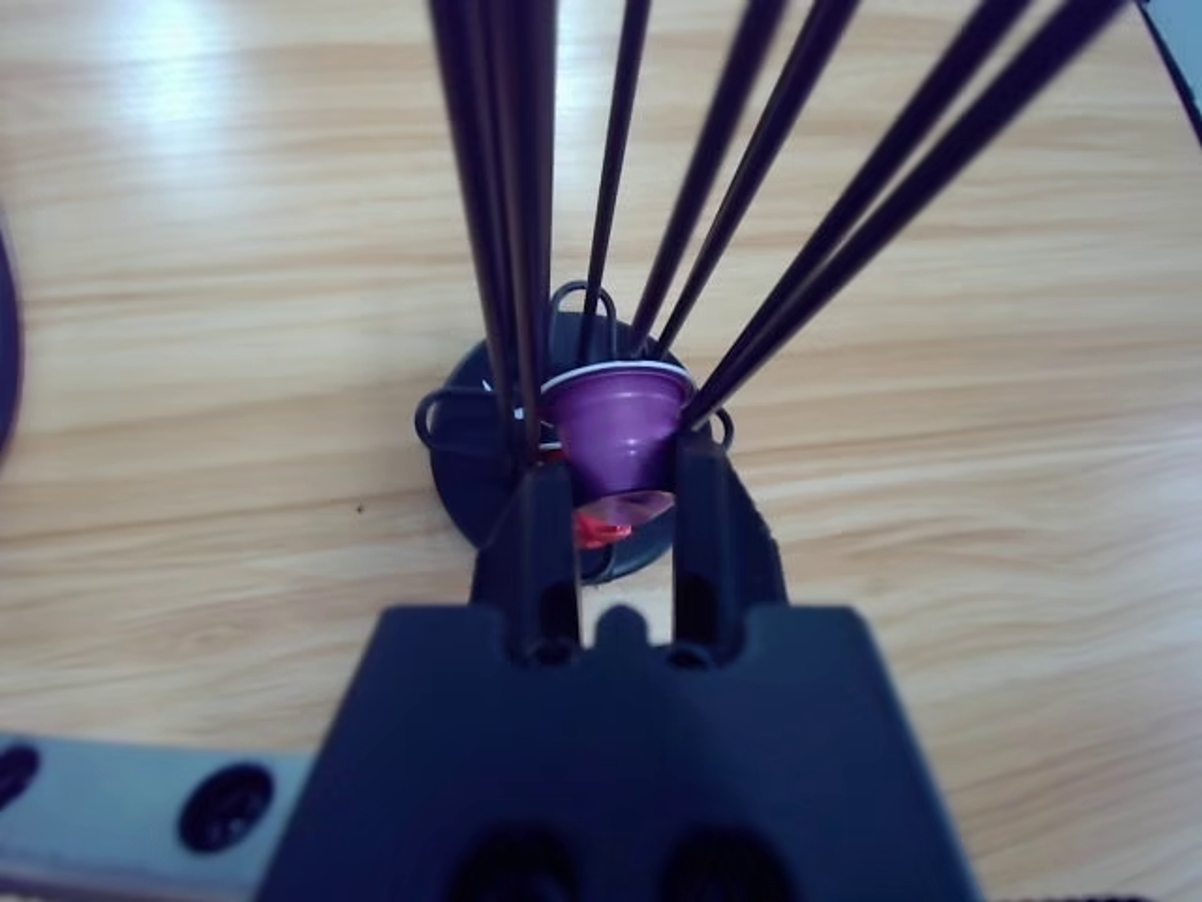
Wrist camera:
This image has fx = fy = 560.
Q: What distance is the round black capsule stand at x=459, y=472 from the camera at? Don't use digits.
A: Eight inches
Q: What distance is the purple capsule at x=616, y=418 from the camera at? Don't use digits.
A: Five inches
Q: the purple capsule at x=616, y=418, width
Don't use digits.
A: One inch
